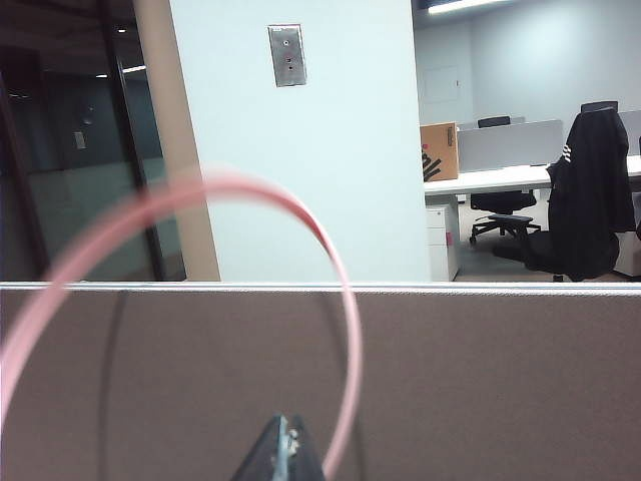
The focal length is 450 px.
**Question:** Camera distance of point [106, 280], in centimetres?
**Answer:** Depth: 349.4 centimetres.

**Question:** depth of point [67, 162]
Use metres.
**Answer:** Approximately 3.245 metres.

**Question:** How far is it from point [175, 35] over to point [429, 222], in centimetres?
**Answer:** That's roughly 213.0 centimetres.

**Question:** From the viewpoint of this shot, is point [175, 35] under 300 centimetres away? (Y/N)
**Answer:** Y

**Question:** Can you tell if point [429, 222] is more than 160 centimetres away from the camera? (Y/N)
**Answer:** Y

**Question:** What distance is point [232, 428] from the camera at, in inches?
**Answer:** The camera is 15.2 inches from point [232, 428].

